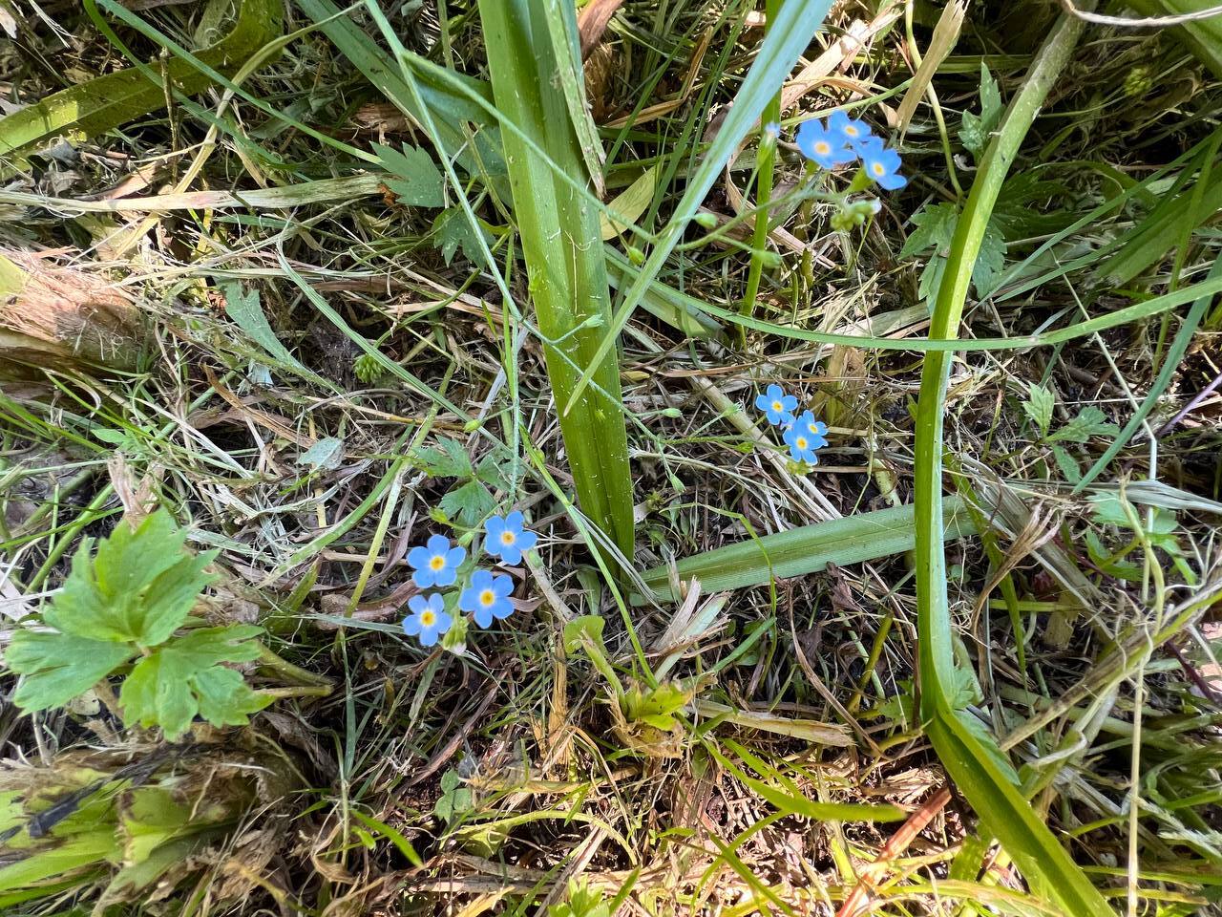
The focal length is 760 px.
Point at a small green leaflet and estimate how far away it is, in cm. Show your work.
Pixel: (131, 585)
Edge pixels: (51, 625), (215, 551)
Size in the image = √((215 − 51)² + (625 − 551)²) = 180 px
Actual size ≈ 2.2 cm
Distance from the camera = focal length × actual size / size in the image = 760 × 2.2 / 180 = 9.3 cm
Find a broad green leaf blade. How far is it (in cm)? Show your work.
Pixel: (807, 549)
Edge pixels: (645, 584), (968, 515)
Size in the image = √((968 − 645)² + (584 − 515)²) = 330 px
Actual size ≈ 5.5 cm
Distance from the camera = focal length × actual size / size in the image = 760 × 5.5 / 330 = 12.7 cm
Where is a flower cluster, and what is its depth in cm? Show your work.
Pixel: (476, 586)
Edge pixels: (404, 629), (524, 529)
Size in the image = √((524 − 404)² + (629 − 529)²) = 156 px
Actual size ≈ 2.2 cm
Distance from the camera = focal length × actual size / size in the image = 760 × 2.2 / 156 = 10.7 cm
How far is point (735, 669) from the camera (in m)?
0.132
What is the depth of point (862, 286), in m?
0.142
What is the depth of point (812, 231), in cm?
14.2
